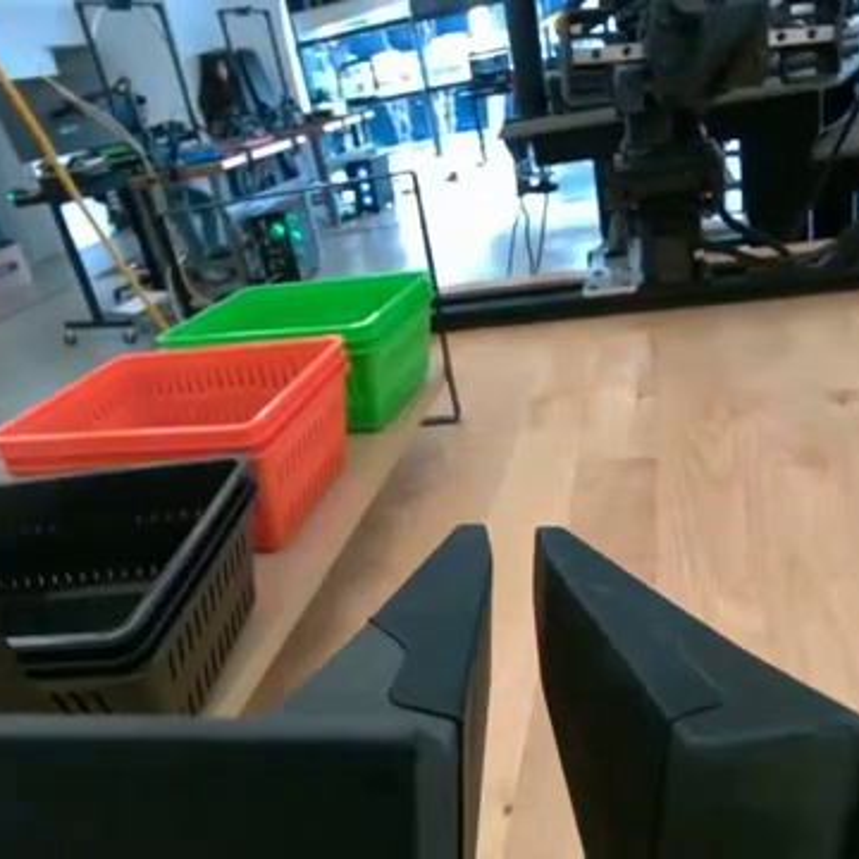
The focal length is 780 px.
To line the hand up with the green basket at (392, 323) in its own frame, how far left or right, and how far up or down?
1.7 inches to the left, 1.6 inches down
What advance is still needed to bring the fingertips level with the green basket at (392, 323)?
14.5 inches
